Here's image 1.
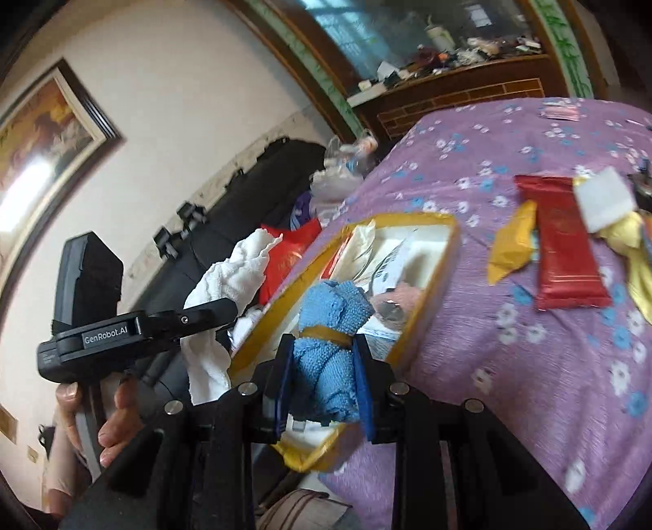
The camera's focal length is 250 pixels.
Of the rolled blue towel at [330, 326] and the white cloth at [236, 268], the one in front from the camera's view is the rolled blue towel.
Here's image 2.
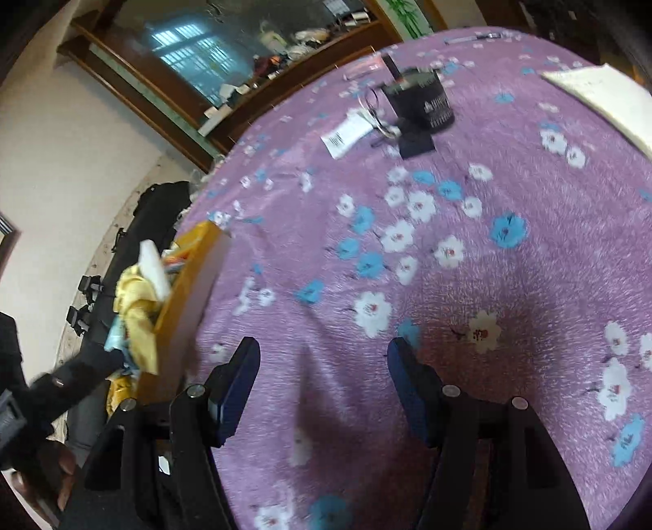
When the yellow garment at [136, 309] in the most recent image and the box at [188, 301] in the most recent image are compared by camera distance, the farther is the box.
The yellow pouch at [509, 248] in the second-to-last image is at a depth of 18.5 cm.
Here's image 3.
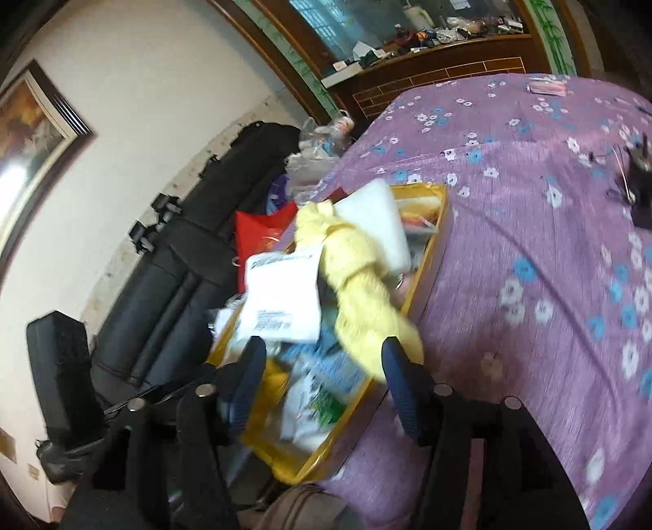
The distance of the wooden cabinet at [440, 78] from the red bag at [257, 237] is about 110.0 cm.
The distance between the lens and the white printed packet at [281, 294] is 18.3 cm.
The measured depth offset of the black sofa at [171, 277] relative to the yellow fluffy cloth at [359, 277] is 78.5 cm.
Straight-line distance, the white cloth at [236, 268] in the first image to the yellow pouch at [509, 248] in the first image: 23.9 cm.
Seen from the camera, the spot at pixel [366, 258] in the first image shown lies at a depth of 33.7 cm.
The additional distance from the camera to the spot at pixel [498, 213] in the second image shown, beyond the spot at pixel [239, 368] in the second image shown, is 3.0 cm.
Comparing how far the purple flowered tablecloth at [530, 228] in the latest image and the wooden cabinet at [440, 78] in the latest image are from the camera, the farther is the wooden cabinet.
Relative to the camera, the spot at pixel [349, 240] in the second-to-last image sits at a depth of 18.4 cm.
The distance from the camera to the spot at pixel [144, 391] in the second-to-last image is 17.6 cm.
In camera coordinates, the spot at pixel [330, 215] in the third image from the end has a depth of 110.4 cm.
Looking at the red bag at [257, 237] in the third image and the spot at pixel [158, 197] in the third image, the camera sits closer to the red bag at [257, 237] in the third image.
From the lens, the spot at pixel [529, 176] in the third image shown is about 20.3 cm away.
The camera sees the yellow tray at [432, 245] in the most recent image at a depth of 19.1 cm.
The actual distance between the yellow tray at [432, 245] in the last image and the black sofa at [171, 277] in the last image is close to 106.1 cm.
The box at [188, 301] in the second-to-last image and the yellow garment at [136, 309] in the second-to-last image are 6.1 cm apart.
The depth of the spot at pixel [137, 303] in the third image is 87.2 cm.
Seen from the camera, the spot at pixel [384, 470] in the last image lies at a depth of 13.5 cm.
